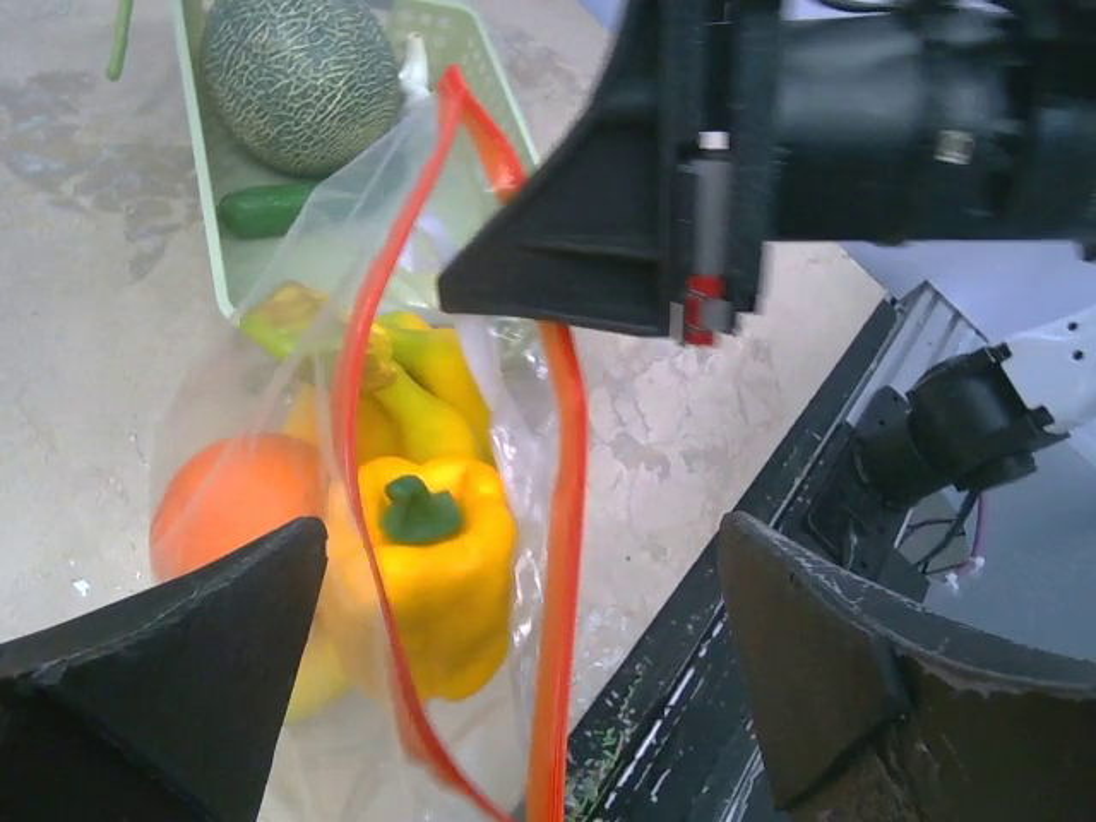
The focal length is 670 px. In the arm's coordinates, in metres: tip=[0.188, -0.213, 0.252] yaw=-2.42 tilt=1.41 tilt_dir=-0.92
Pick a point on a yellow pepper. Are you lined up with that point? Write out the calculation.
Yellow pepper: pixel (442, 530)
Where the gripper would land if it went straight down: (445, 611)
Error right in the image ≈ -0.004 m
Error up in the image ≈ 0.022 m
Image right, in the arm's axes = (cos(yaw), sin(yaw)) = (cos(-2.42), sin(-2.42)) = (-0.751, -0.661)
Image up, in the arm's axes = (-sin(yaw), cos(yaw)) = (0.661, -0.751)
Move = error right * image right + error up * image up = -0.004 * (-0.751, -0.661) + 0.022 * (0.661, -0.751) = (0.018, -0.014) m
New position = tip + move = (0.188, -0.213) + (0.018, -0.014) = (0.206, -0.227) m
Distance to move = sqrt(0.018^2 + (-0.014)^2) = 0.023 m
Lined up (within 0.02 m)? 0.023 >= 0.02, so no
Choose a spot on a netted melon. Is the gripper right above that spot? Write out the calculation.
Netted melon: pixel (298, 72)
Where the gripper would land if it went straight down: (445, 611)
Error right in the image ≈ -0.101 m
Error up in the image ≈ 0.320 m
Image right, in the arm's axes = (cos(yaw), sin(yaw)) = (cos(-2.42), sin(-2.42)) = (-0.751, -0.661)
Image up, in the arm's axes = (-sin(yaw), cos(yaw)) = (0.661, -0.751)
Move = error right * image right + error up * image up = -0.101 * (-0.751, -0.661) + 0.320 * (0.661, -0.751) = (0.287, -0.174) m
New position = tip + move = (0.188, -0.213) + (0.287, -0.174) = (0.475, -0.387) m
Distance to move = sqrt(0.287^2 + (-0.174)^2) = 0.336 m
Lined up (within 0.02 m)? 0.336 >= 0.02, so no
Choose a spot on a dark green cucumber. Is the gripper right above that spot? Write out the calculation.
Dark green cucumber: pixel (257, 213)
Where the gripper would land if it went straight down: (445, 611)
Error right in the image ≈ -0.112 m
Error up in the image ≈ 0.276 m
Image right, in the arm's axes = (cos(yaw), sin(yaw)) = (cos(-2.42), sin(-2.42)) = (-0.751, -0.661)
Image up, in the arm's axes = (-sin(yaw), cos(yaw)) = (0.661, -0.751)
Move = error right * image right + error up * image up = -0.112 * (-0.751, -0.661) + 0.276 * (0.661, -0.751) = (0.267, -0.133) m
New position = tip + move = (0.188, -0.213) + (0.267, -0.133) = (0.455, -0.346) m
Distance to move = sqrt(0.267^2 + (-0.133)^2) = 0.298 m
Lined up (within 0.02 m)? 0.298 >= 0.02, so no
